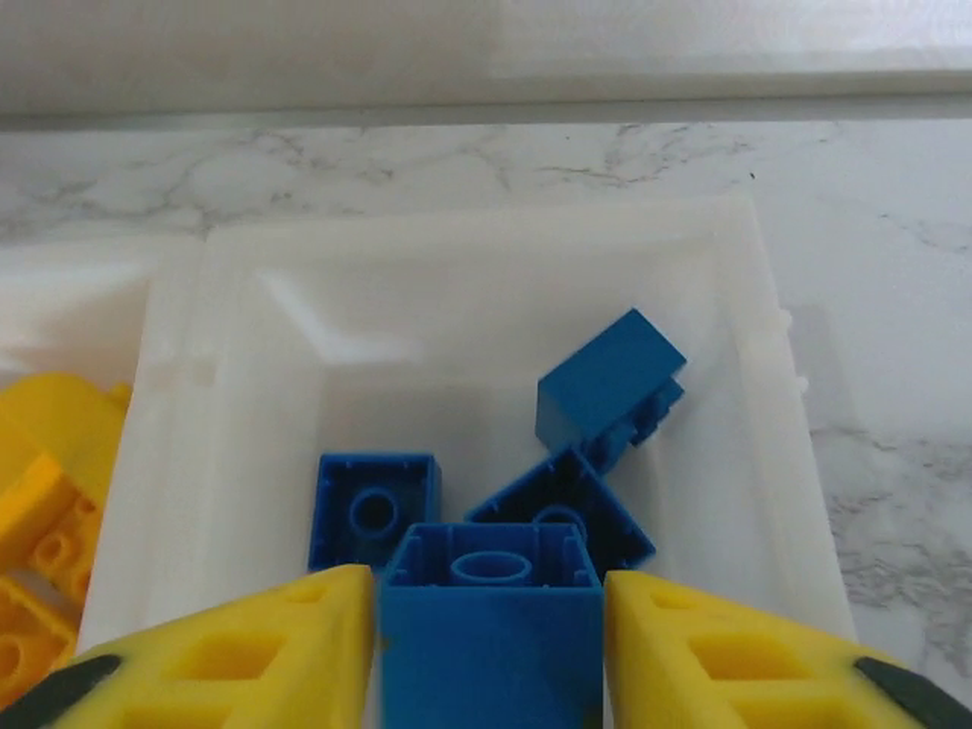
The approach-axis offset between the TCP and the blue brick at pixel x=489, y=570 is 0.9 centimeters.
